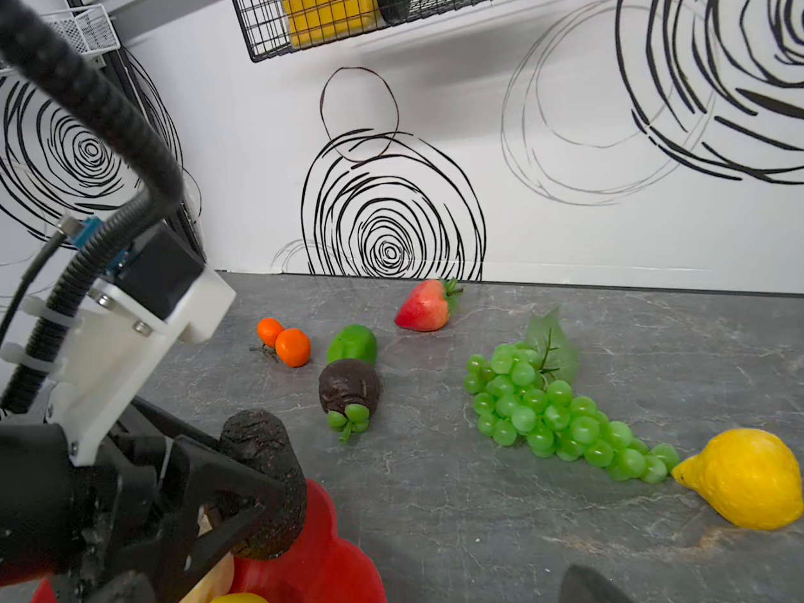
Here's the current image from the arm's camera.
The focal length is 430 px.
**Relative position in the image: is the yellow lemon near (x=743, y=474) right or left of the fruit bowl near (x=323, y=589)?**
Right.

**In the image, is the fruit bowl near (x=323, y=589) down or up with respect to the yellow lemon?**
Down.

